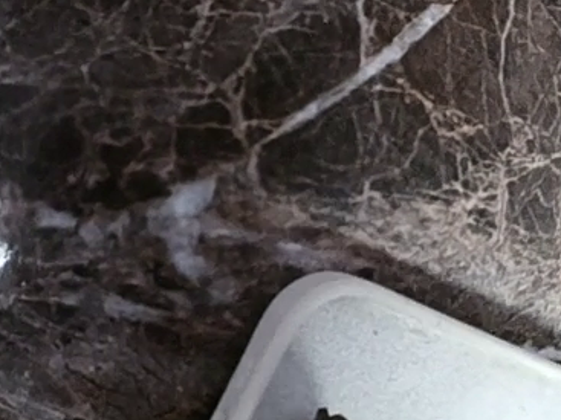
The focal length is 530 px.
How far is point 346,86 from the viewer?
3.58 inches

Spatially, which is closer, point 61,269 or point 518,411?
point 61,269

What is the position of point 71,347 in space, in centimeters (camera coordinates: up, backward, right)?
(-2.7, -9.4, -4.0)

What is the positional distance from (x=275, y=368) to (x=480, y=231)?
0.169ft

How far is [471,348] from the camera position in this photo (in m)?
0.11

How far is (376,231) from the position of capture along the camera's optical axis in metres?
0.10

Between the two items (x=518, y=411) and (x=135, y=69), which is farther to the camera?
(x=518, y=411)

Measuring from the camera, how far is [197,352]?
101 mm

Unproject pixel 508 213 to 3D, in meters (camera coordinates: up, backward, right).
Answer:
(-0.001, -0.109, 0.051)

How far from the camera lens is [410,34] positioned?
0.09 meters

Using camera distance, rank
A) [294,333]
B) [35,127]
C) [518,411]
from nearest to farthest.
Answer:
[35,127]
[294,333]
[518,411]

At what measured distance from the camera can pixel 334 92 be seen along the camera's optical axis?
0.09 meters

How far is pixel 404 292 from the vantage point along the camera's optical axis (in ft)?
0.35

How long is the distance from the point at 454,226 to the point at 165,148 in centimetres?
6.1

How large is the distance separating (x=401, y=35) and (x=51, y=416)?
0.10m

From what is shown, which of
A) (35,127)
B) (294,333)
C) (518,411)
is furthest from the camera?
(518,411)

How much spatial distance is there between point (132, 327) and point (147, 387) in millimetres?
15

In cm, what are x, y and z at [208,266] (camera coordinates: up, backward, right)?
(-1.0, -9.5, -1.3)

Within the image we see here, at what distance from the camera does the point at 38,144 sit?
0.264 ft

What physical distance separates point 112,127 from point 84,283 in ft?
0.10

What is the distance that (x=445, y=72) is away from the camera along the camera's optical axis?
95 millimetres
